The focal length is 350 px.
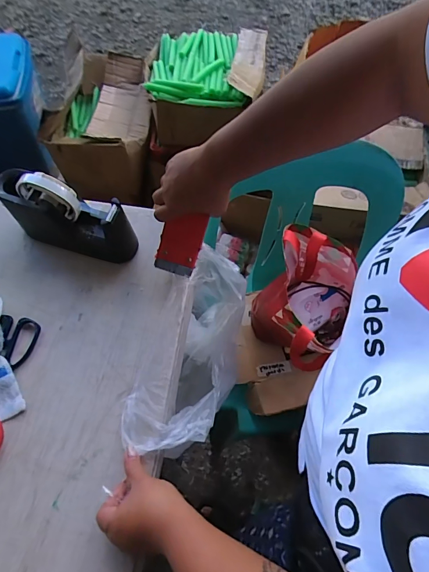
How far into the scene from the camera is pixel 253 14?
206.9 cm

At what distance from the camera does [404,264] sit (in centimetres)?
20.4

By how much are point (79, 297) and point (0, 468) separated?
0.781 feet

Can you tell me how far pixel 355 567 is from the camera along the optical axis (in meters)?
0.153

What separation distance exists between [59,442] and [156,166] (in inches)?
37.17

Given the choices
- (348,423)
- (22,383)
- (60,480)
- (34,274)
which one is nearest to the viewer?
(348,423)

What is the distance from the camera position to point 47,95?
1.721 meters

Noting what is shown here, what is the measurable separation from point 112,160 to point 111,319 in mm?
757

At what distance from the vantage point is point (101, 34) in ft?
6.488

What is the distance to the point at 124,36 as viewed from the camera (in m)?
1.980

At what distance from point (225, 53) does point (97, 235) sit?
1014 mm

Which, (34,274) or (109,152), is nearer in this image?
(34,274)

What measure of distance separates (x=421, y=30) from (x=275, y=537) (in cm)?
60.1

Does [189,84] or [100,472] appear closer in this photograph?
[100,472]

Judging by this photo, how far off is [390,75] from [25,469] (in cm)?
57.8

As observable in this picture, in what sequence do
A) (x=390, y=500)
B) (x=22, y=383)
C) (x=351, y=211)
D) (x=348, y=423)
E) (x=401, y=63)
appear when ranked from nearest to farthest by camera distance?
1. (x=390, y=500)
2. (x=348, y=423)
3. (x=401, y=63)
4. (x=22, y=383)
5. (x=351, y=211)

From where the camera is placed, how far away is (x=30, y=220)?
504mm

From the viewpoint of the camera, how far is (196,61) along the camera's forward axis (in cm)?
118.9

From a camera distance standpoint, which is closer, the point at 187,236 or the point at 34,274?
the point at 187,236

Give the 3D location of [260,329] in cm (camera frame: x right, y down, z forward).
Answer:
(9.9, 9.5, 76.5)

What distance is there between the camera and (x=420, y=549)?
0.133 metres

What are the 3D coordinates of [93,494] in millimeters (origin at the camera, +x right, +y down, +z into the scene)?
(-148, 254, 432)

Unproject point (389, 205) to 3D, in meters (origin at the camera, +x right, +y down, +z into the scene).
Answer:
(0.345, -0.159, 0.699)
